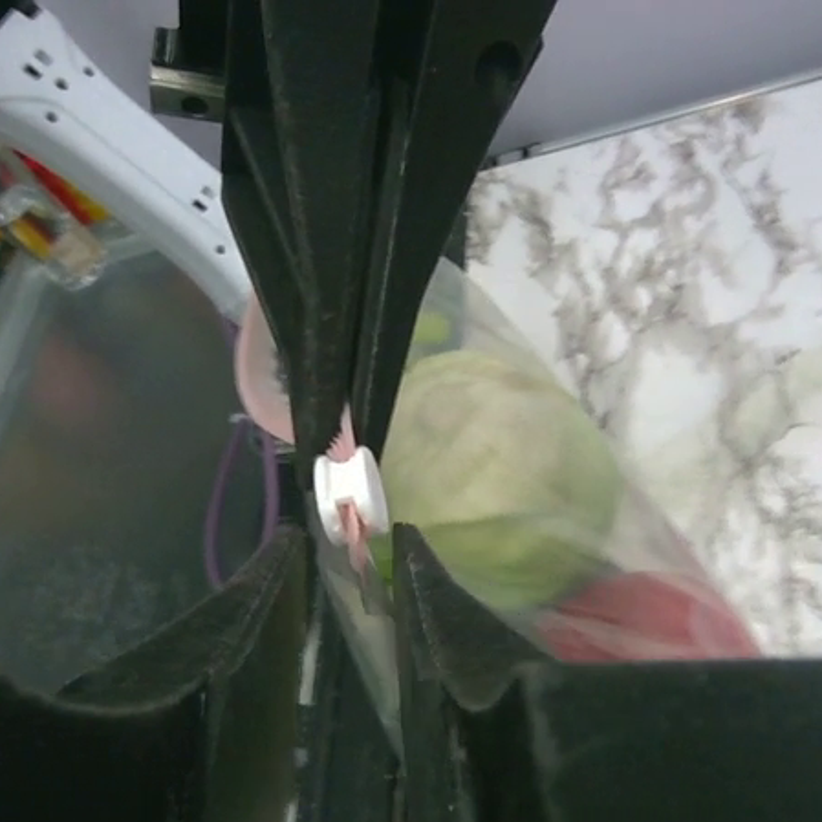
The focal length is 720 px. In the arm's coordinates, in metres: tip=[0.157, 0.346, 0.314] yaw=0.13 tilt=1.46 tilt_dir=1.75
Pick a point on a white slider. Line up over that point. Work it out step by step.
White slider: at (348, 480)
Spot straight below the gripper: (347, 538)
Error right in the picture ≈ 0.007 m
Error up in the picture ≈ 0.004 m
Picture right, in the arm's axes = (cos(yaw), sin(yaw)) = (cos(0.13), sin(0.13)) = (0.992, 0.130)
Picture up, in the arm's axes = (-sin(yaw), cos(yaw)) = (-0.130, 0.992)
Move = error right * picture right + error up * picture up = 0.007 * (0.992, 0.130) + 0.004 * (-0.130, 0.992) = (0.006, 0.005) m
Target = tip + move = (0.157, 0.346) + (0.006, 0.005) = (0.163, 0.351) m
Length of the move = sqrt(0.006^2 + 0.005^2) = 0.008 m
Lined up to begin with (within 0.02 m)? 0.008 < 0.02, so yes
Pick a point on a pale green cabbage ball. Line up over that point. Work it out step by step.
Pale green cabbage ball: at (495, 465)
Spot straight below the gripper: (347, 538)
Error right in the picture ≈ 0.018 m
Error up in the picture ≈ 0.053 m
Picture right, in the arm's axes = (cos(yaw), sin(yaw)) = (cos(0.13), sin(0.13)) = (0.992, 0.130)
Picture up, in the arm's axes = (-sin(yaw), cos(yaw)) = (-0.130, 0.992)
Move = error right * picture right + error up * picture up = 0.018 * (0.992, 0.130) + 0.053 * (-0.130, 0.992) = (0.011, 0.055) m
Target = tip + move = (0.157, 0.346) + (0.011, 0.055) = (0.168, 0.401) m
Length of the move = sqrt(0.011^2 + 0.055^2) = 0.056 m
Lined up to begin with (within 0.02 m)? 0.056 >= 0.02, so no
